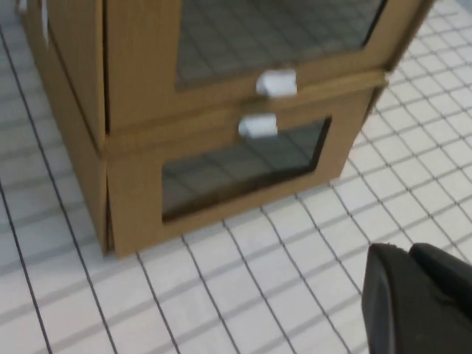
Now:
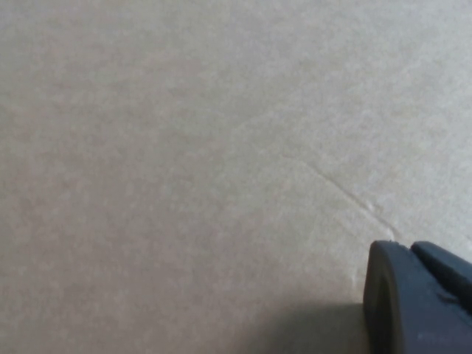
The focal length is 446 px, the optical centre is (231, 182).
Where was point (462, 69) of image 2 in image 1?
out of view
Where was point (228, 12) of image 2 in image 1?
out of view
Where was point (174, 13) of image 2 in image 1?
out of view
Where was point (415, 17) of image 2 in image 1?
out of view
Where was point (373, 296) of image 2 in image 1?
on the gripper
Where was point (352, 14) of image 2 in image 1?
out of view
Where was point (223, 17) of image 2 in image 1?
out of view
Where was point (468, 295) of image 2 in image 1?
on the gripper
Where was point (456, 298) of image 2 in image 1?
on the gripper
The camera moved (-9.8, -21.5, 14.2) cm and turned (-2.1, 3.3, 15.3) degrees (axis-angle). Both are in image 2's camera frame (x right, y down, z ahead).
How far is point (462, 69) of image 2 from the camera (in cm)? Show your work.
In image 1: out of view, so can't triangulate
Depth ~ 20.3 cm
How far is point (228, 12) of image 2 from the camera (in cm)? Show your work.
In image 1: out of view, so can't triangulate
Depth ~ 21.9 cm
